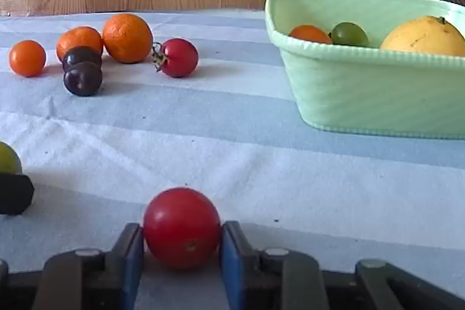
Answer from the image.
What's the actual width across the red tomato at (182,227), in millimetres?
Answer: I'd estimate 25 mm.
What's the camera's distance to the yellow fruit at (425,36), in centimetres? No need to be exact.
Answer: Approximately 22 cm.
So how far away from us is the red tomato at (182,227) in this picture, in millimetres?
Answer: 136 mm from the camera.
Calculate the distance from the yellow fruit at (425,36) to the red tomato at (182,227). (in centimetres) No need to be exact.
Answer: 18 cm or so.
